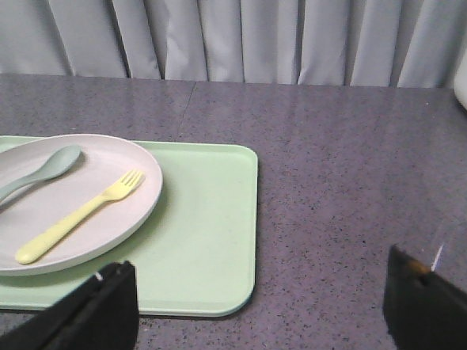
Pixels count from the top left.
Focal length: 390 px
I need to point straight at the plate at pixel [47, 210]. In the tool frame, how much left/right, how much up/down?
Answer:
left by 23.0 cm, then down by 11.1 cm
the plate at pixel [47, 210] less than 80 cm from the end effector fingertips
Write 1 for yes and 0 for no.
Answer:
1
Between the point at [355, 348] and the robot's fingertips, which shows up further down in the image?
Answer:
the point at [355, 348]
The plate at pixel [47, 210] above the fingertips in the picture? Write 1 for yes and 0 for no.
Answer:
1
